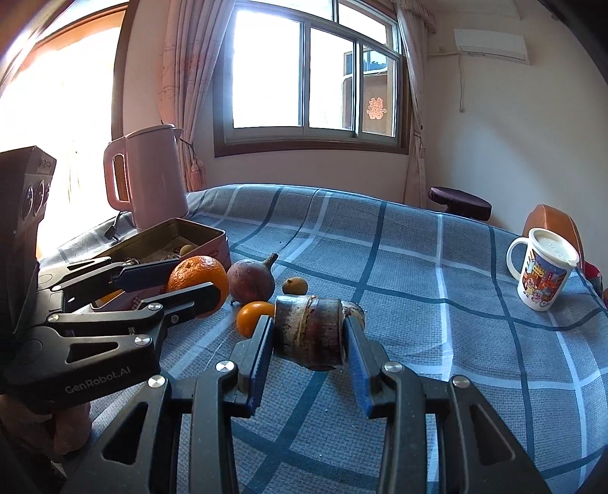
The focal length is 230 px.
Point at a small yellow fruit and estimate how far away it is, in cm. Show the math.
Pixel: (296, 285)
Edges: (282, 285), (307, 285)
Size in pixels = 307 - 282 = 25 px
Actual size ≈ 2.7 cm
Depth = focal length · actual size / size in pixels = 230 · 2.7 / 25 = 24.8 cm
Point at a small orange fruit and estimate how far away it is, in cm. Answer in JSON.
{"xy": [247, 318], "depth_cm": 18.9}
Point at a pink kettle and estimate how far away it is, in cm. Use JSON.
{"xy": [152, 172], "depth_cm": 37.4}
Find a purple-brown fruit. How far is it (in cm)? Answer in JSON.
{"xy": [250, 278], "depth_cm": 21.9}
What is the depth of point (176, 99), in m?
0.74
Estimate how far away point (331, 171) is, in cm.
156.1
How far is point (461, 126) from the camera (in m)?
1.65
